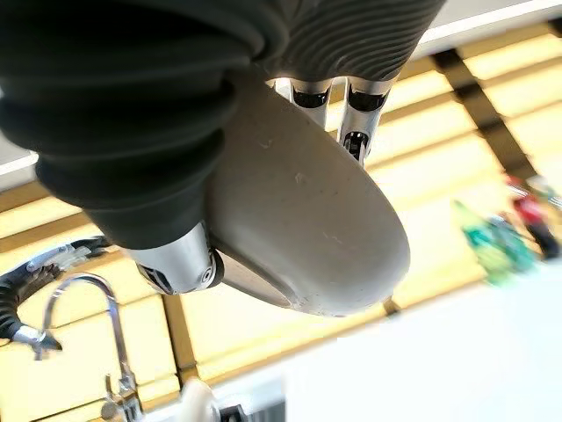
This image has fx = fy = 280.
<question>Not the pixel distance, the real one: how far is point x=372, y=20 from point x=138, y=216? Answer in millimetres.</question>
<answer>approximately 88 mm</answer>
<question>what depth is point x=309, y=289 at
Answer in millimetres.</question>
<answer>approximately 101 mm</answer>
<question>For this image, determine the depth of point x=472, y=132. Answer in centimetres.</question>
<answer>approximately 102.7 cm</answer>
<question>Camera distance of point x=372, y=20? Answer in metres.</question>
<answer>approximately 0.082 m</answer>
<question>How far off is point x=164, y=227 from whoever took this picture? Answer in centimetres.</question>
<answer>approximately 8.0 cm</answer>
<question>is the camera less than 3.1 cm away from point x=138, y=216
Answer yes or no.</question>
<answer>no</answer>
